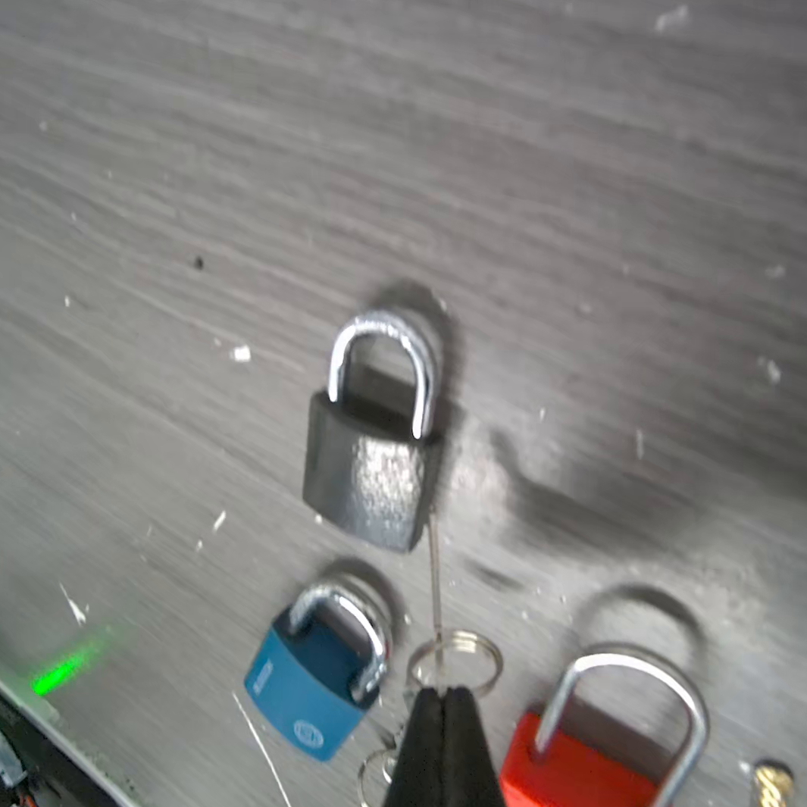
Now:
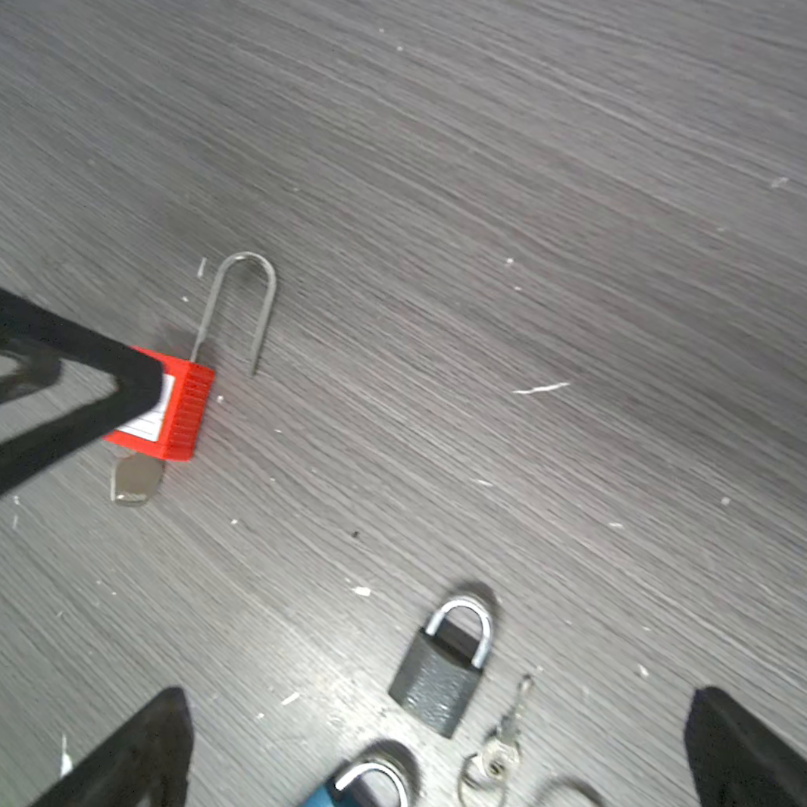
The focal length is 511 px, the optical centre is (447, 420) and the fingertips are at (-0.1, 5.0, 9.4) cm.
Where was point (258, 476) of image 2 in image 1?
[57, 218]
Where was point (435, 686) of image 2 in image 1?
[369, 479]
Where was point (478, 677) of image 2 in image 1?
[438, 447]
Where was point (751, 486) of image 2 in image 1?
out of view
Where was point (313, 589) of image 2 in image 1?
[185, 370]
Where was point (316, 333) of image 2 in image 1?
out of view
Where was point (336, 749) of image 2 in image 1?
[288, 573]
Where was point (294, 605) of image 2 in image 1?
[174, 398]
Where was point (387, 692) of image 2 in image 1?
[304, 500]
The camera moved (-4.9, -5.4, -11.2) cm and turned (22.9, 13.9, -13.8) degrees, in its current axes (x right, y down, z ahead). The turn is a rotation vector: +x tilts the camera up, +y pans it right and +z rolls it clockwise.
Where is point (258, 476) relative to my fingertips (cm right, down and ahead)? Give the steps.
Same point in image 1: (57, 218)
Lens distortion: small
With the camera's turn undone = (57, 218) rotated by (-22.9, -13.9, 13.8) degrees = (-70, 302)
Parallax in x = -70 − 258 = -328 px
Pixels from centre = -70 − 447 = -517 px
Depth = (focal length × move right − pixels from centre × move ahead) ÷ parallax = (511 × (-4.9) − (-517) × (-11.2)) ÷ (-328) = (-2503.9 − 5790.4) ÷ (-328) = -8294.3 ÷ (-328) = 25.3 cm
Right of the camera ≈ -9.3 cm
Down from the camera ≈ 2.6 cm
From the fingertips = (right, down, depth) − fingertips = (-9.3, 2.6, 25.3) − (-0.1, 5.0, 9.4) = (-9.2, -2.4, 15.9) cm
Between the fingers? no
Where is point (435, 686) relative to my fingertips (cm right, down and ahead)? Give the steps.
Same point in image 1: (369, 479)
Lens distortion: small
With the camera's turn undone = (369, 479) rotated by (-22.9, -13.9, 13.8) degrees = (170, 679)
Parallax in x = 170 − 435 = -265 px
Pixels from centre = 170 − 447 = -277 px
Depth = (focal length × move right − pixels from centre × move ahead) ÷ parallax = (511 × (-4.9) − (-277) × (-11.2)) ÷ (-265) = (-2503.9 − 3102.4) ÷ (-265) = -5606.3 ÷ (-265) = 21.2 cm
Right of the camera ≈ -0.5 cm
Down from the camera ≈ 10.3 cm
From the fingertips = (right, down, depth) − fingertips = (-0.5, 10.3, 21.2) − (-0.1, 5.0, 9.4) = (-0.4, 5.3, 11.8) cm
Between the fingers? no
